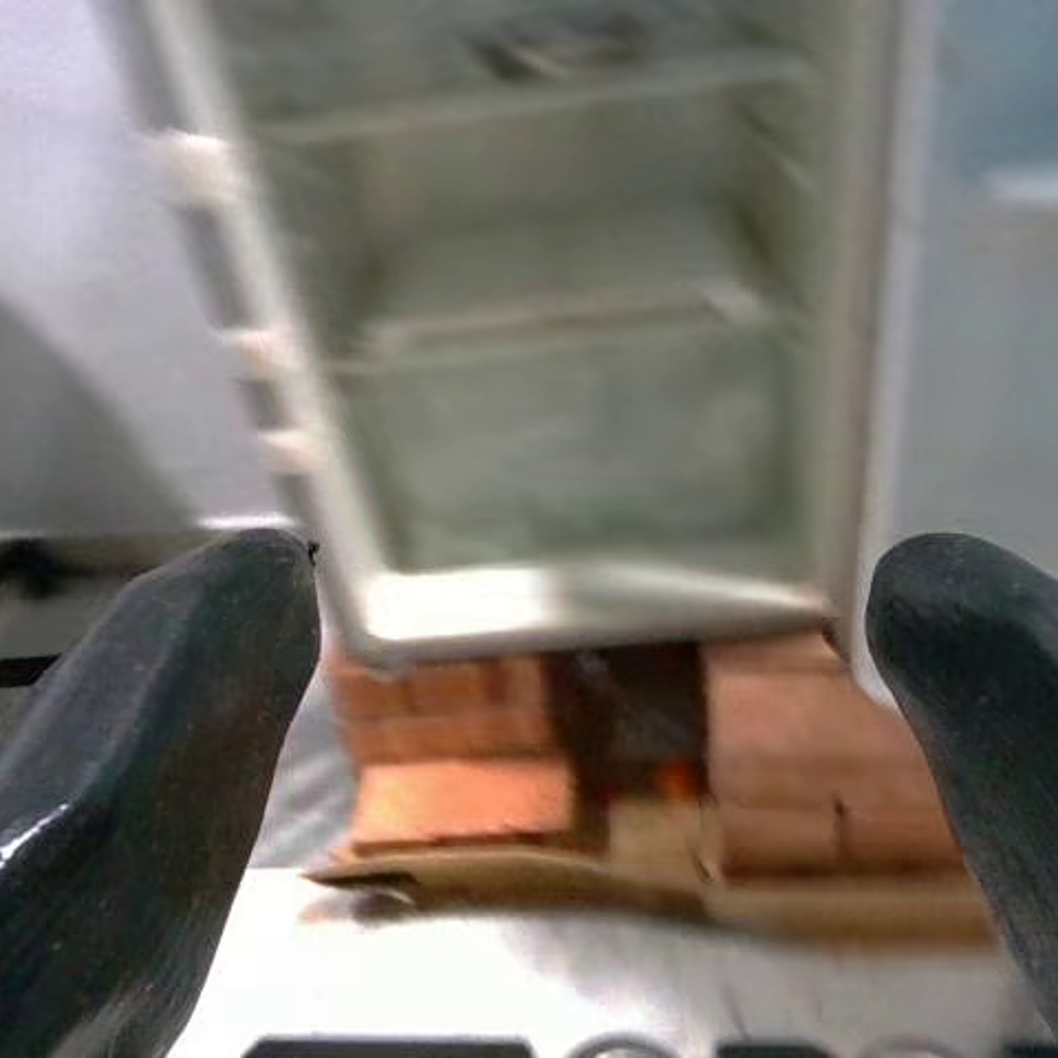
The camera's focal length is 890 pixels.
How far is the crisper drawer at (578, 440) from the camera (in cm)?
79.3
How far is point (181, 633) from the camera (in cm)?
7.0
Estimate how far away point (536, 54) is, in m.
0.650
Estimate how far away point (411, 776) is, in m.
0.900
